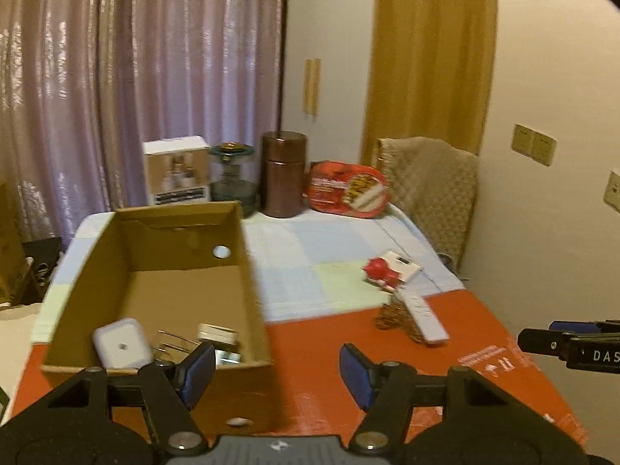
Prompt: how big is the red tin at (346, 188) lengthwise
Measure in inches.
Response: 8.2 inches

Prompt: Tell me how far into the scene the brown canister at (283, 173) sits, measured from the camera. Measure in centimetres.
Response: 70.7 centimetres

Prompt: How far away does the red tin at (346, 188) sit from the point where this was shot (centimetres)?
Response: 75.9 centimetres

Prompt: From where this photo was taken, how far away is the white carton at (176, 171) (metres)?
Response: 0.615 metres

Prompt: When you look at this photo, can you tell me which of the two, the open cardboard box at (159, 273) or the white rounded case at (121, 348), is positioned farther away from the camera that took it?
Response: The open cardboard box

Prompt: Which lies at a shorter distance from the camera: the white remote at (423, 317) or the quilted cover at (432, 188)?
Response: The white remote

